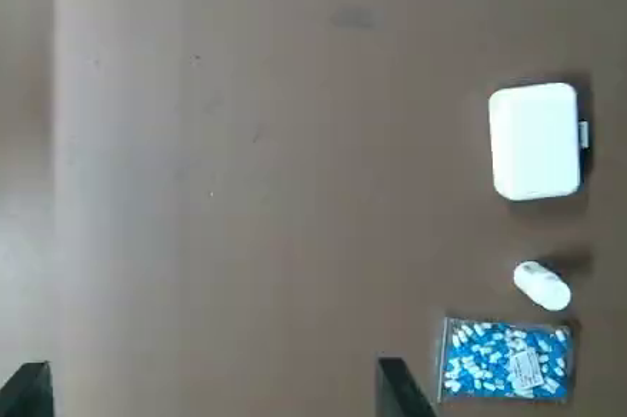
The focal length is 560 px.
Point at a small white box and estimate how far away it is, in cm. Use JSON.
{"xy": [537, 132], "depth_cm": 51.5}
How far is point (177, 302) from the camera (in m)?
0.594
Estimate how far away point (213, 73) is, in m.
0.557
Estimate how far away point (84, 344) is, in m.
0.606
